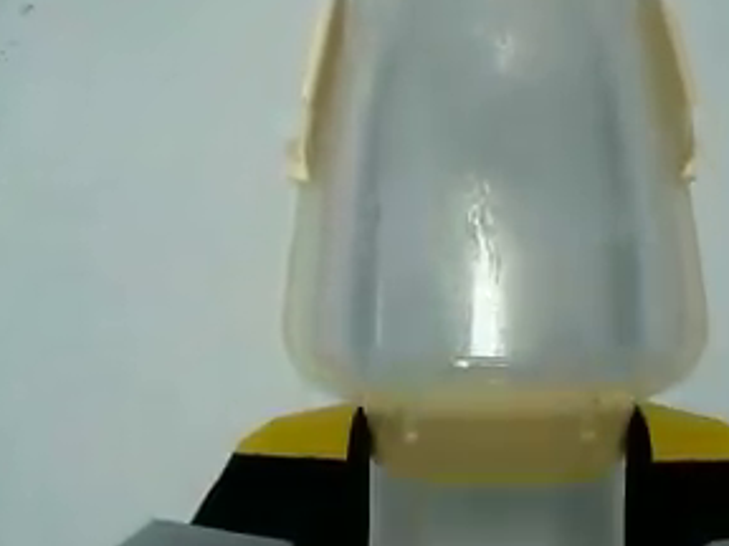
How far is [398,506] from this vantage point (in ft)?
0.615

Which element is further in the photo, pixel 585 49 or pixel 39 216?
pixel 39 216

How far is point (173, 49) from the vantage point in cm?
27.7

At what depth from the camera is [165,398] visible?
0.220 m

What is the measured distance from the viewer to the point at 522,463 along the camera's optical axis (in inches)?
4.56

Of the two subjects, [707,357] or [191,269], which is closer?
[707,357]

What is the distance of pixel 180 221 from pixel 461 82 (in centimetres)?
14.2

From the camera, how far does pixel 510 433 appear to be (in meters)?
0.113

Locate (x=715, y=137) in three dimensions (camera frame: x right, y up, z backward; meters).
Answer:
(0.153, 0.056, -0.193)

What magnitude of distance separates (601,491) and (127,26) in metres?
0.352

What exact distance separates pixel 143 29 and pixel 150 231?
0.138 metres

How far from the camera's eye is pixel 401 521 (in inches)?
7.31

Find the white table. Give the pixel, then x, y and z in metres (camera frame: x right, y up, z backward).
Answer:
[105, 120], at (-0.153, 0.076, -0.274)

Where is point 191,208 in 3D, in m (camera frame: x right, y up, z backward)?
(-0.082, 0.026, -0.242)

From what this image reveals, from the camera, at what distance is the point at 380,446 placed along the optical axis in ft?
0.398

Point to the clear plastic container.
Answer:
(492, 155)

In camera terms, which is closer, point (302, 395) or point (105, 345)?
point (302, 395)

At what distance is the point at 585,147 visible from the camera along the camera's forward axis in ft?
0.563

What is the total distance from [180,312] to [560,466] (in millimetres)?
171
